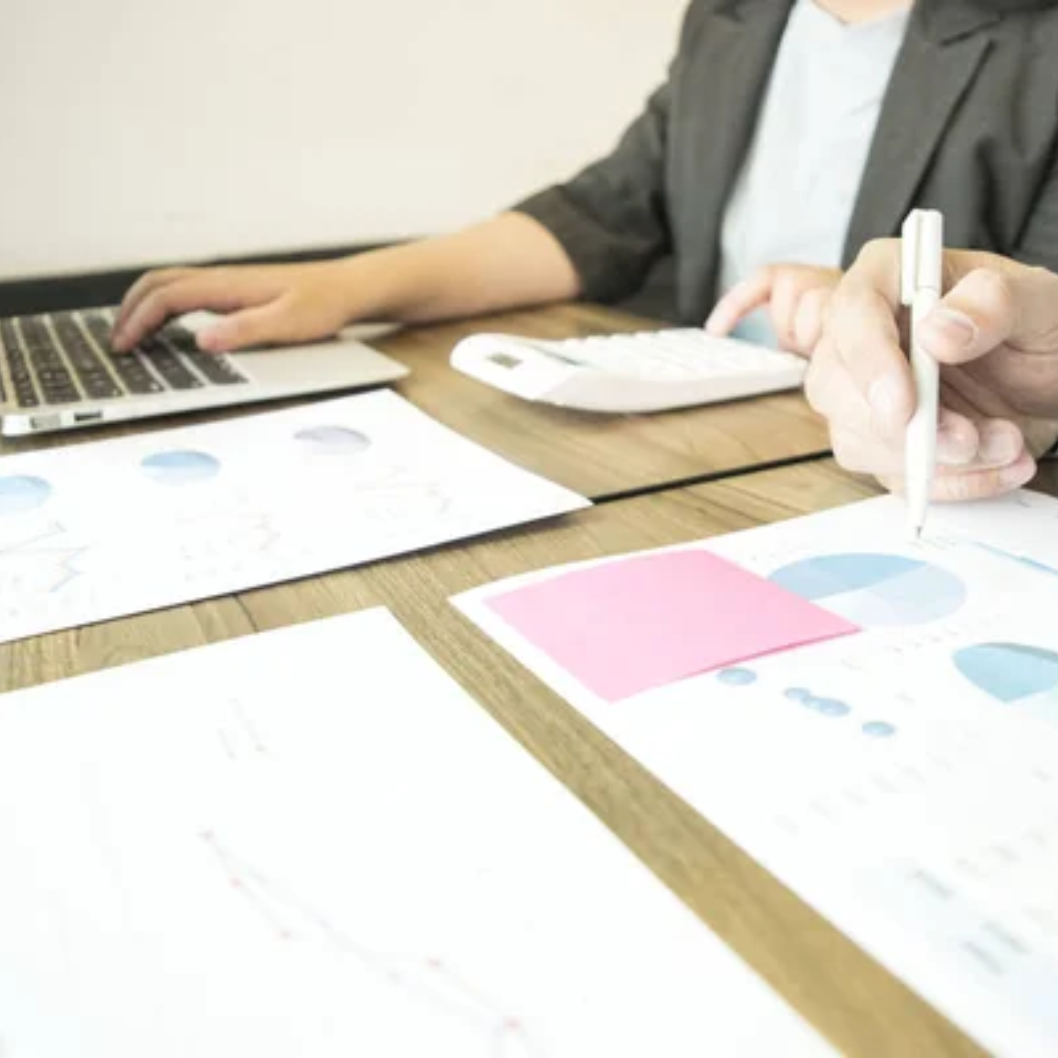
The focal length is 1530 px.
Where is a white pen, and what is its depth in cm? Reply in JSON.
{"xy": [921, 366], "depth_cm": 49.3}
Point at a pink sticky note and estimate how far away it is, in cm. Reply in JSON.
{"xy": [659, 620], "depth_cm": 45.2}
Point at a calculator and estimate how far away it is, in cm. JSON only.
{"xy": [628, 368], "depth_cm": 66.0}
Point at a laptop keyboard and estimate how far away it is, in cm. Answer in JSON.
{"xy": [99, 368], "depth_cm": 74.1}
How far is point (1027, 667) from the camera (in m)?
0.420
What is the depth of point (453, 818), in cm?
36.9
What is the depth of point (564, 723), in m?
0.406
